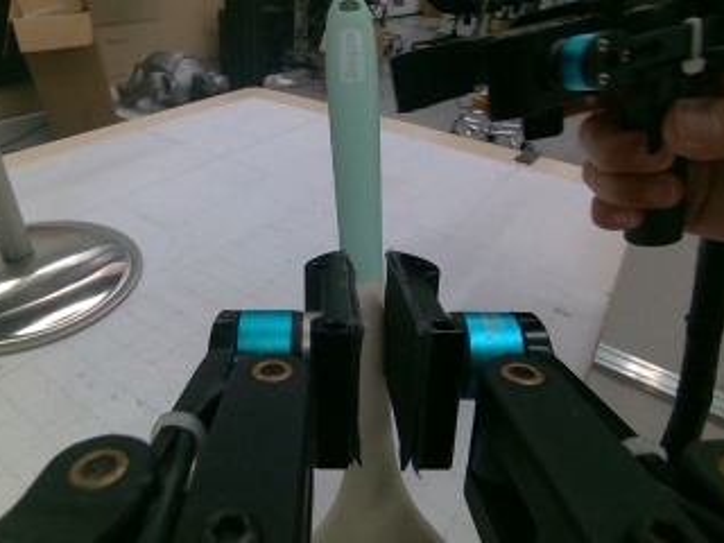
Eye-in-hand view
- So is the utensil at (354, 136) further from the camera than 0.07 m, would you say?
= Yes.
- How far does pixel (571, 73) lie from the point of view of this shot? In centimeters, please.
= 19.5
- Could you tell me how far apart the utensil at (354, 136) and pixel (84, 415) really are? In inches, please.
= 7.9
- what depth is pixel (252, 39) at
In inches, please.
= 110.8
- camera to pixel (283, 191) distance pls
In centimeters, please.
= 44.6
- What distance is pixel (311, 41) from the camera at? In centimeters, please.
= 353.9
